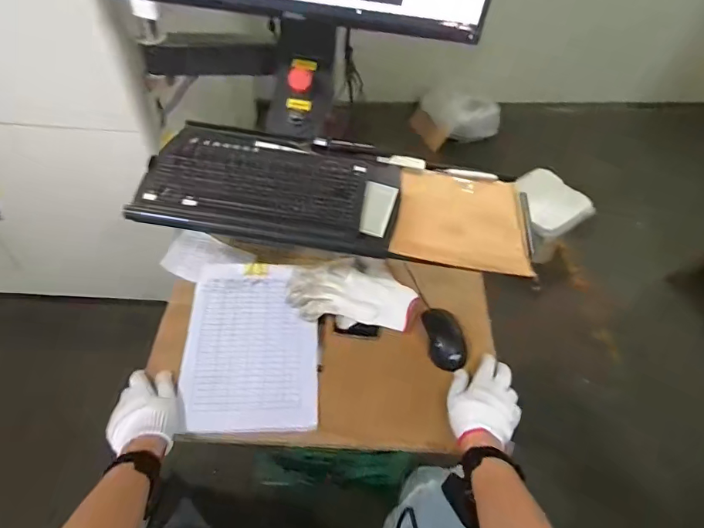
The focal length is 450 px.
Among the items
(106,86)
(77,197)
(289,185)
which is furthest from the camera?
(77,197)

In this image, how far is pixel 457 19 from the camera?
64.7 centimetres

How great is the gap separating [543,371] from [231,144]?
1.507 metres

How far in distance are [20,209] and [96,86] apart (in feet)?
1.230

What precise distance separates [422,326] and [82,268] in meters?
1.010

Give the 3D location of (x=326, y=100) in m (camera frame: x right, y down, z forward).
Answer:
(-0.048, -0.305, 0.838)

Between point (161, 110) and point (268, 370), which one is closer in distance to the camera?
point (268, 370)

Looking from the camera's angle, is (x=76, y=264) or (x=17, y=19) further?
(x=76, y=264)

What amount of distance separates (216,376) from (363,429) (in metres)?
0.241

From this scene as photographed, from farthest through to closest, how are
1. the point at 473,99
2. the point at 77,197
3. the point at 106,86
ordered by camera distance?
the point at 473,99, the point at 77,197, the point at 106,86

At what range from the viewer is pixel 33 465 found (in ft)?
4.163

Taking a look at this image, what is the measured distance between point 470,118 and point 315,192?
1.492 m

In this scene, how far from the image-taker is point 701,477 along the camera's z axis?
47.34 inches

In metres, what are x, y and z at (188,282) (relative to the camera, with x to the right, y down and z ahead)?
(-0.285, 0.033, 0.783)

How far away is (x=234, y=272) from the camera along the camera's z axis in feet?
2.670

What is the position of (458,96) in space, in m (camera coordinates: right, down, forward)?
(0.482, -0.762, 2.033)

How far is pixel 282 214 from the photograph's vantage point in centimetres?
63.9

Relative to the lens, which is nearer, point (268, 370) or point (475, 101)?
point (268, 370)

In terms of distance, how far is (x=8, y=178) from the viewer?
109.7 centimetres

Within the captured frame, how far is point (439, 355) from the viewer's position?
0.732m

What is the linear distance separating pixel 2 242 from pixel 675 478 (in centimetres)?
193.6

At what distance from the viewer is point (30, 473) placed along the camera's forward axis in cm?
126.6

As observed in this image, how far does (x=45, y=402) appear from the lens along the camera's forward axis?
51.27 inches
